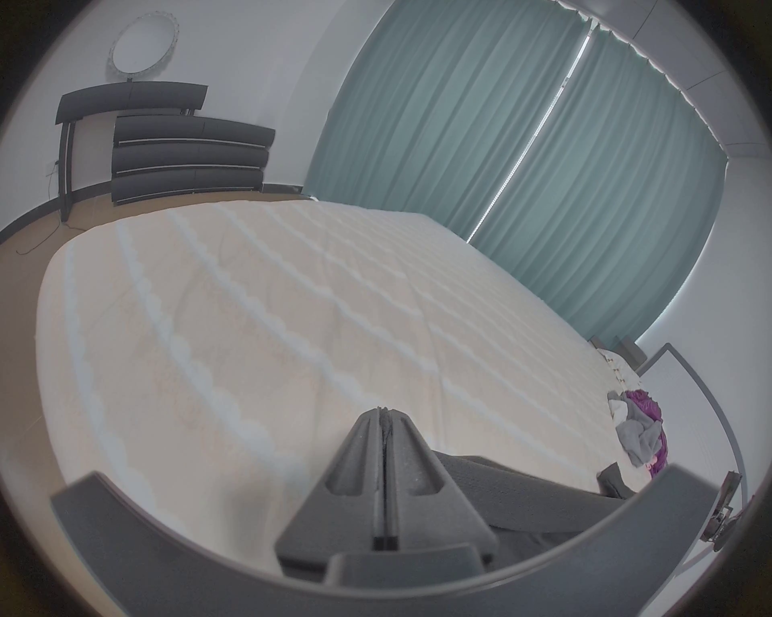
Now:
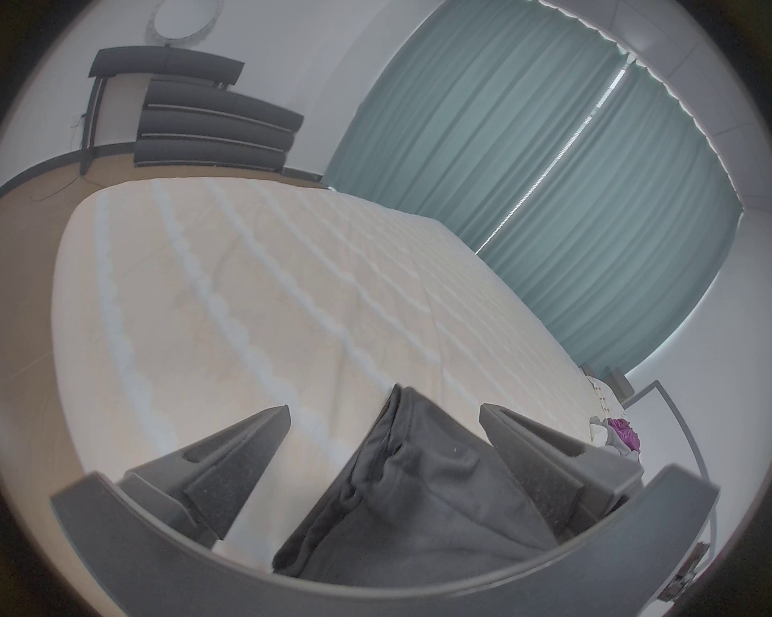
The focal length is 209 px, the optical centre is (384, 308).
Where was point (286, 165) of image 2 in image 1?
[265, 181]
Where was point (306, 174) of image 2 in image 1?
[286, 187]
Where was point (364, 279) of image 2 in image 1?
[343, 290]
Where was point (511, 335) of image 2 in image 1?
[515, 322]
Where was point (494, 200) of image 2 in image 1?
[478, 185]
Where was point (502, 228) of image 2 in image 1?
[490, 212]
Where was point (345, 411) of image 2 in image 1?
[327, 448]
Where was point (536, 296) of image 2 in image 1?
[533, 276]
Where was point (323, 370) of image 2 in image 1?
[299, 405]
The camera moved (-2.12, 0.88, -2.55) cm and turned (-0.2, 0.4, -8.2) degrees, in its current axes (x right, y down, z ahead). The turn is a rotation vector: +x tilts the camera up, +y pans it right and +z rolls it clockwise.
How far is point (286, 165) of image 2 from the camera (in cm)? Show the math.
In image 1: (265, 181)
Lens distortion: too large to triangulate
Depth ~ 157.4 cm
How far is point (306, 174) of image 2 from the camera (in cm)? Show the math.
In image 1: (286, 187)
Lens distortion: too large to triangulate
Depth ~ 180.5 cm
